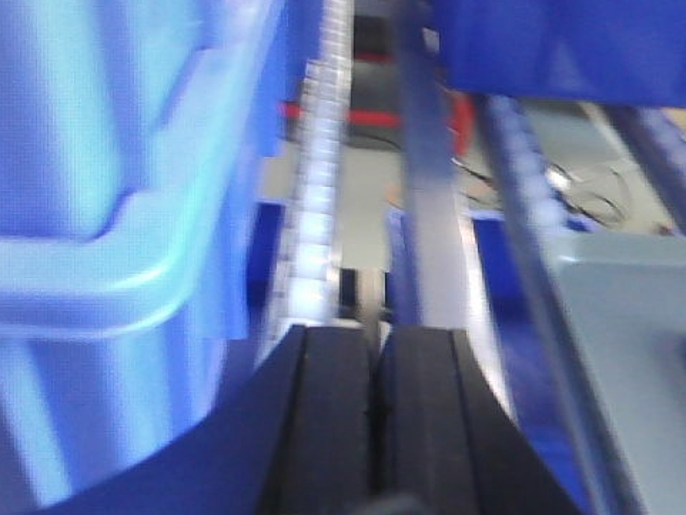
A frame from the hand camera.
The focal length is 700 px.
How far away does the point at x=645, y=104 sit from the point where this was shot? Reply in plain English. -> In camera coordinates, the point at x=645, y=104 has a depth of 26.1 inches.
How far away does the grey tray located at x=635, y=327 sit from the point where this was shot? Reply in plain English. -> In camera coordinates, the grey tray located at x=635, y=327 has a depth of 15.7 inches.
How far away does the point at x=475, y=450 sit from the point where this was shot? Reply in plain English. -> In camera coordinates, the point at x=475, y=450 has a depth of 3.4 inches.
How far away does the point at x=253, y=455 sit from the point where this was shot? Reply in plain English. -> In camera coordinates, the point at x=253, y=455 has a depth of 3.1 inches.
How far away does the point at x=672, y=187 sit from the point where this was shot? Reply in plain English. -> In camera coordinates, the point at x=672, y=187 has a depth of 23.7 inches.
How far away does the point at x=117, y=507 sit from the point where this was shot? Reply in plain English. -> In camera coordinates, the point at x=117, y=507 has a depth of 2.7 inches.
